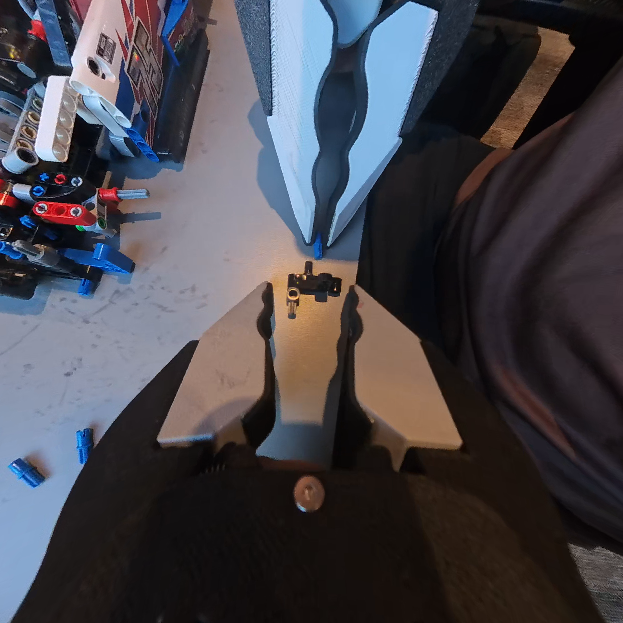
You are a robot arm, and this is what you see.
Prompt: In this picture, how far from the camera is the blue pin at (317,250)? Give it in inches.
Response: 6.2

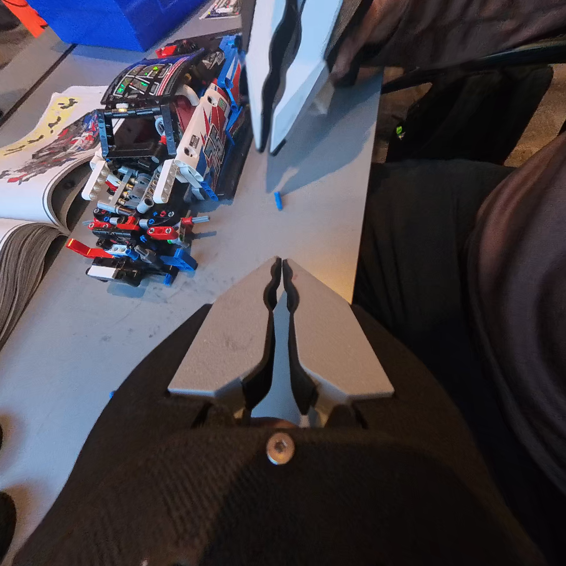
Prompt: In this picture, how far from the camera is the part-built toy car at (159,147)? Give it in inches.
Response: 7.6

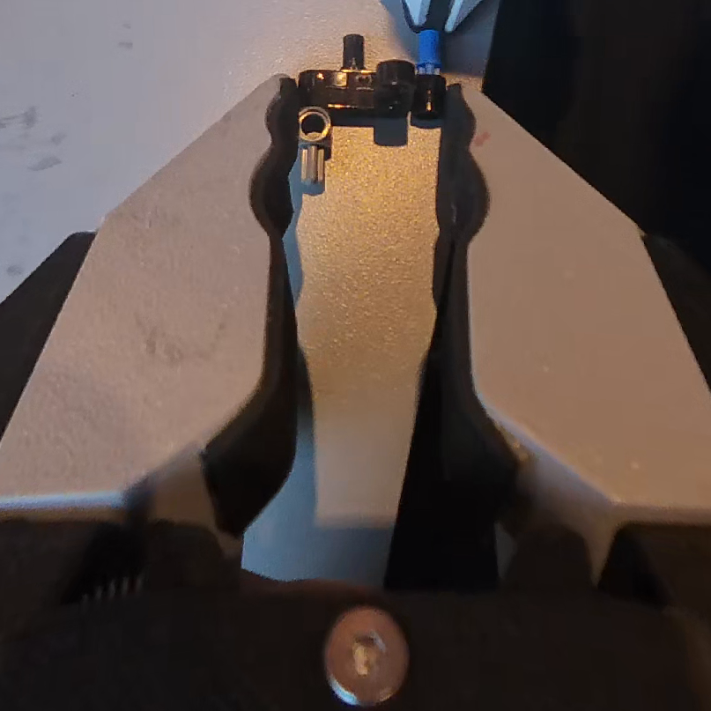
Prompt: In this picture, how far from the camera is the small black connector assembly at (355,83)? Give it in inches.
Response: 5.4

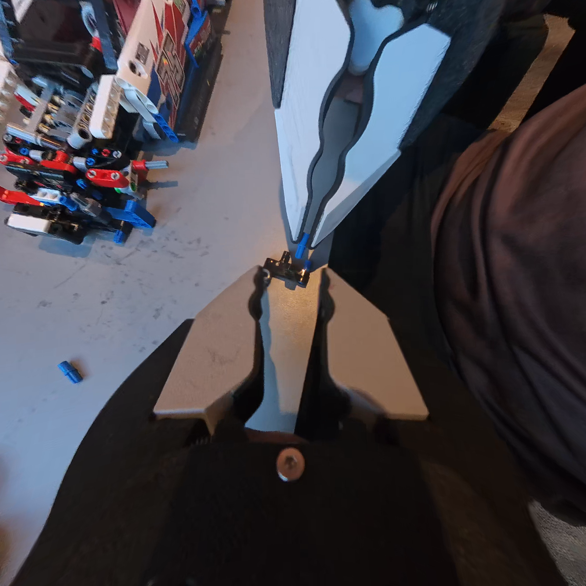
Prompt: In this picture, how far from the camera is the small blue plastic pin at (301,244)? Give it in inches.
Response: 5.8

